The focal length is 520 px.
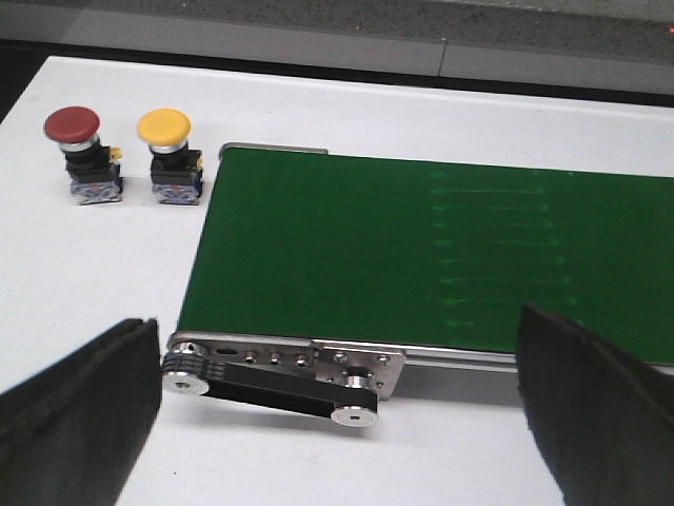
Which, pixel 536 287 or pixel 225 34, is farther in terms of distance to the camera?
pixel 225 34

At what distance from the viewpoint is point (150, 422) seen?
0.316ft

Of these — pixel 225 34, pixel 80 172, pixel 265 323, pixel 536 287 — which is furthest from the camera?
pixel 225 34

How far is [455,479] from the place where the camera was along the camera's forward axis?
12.20 inches

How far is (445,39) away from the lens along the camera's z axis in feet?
1.659

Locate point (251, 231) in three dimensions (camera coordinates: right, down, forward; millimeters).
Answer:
(-56, 1, 334)

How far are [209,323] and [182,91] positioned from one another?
314 millimetres

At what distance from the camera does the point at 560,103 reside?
54.2cm

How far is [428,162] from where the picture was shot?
1.245 feet

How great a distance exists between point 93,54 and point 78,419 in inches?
22.59

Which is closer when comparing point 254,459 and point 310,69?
point 254,459

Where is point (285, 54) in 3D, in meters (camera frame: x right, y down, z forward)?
(-0.054, -0.182, 0.538)

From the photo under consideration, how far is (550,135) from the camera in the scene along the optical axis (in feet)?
1.674

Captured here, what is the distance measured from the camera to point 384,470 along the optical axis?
31.1cm

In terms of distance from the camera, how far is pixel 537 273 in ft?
1.064

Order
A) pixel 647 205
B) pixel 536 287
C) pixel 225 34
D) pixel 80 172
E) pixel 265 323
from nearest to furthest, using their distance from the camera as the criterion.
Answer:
pixel 265 323, pixel 536 287, pixel 647 205, pixel 80 172, pixel 225 34

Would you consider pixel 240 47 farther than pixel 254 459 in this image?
Yes

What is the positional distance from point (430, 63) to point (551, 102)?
0.133 metres

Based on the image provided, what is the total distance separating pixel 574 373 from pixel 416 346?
0.208 meters

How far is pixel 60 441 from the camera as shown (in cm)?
6.8

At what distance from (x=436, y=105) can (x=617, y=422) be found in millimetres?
485

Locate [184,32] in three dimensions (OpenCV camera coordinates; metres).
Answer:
(-0.155, -0.200, 0.528)

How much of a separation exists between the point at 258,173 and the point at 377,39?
0.753ft
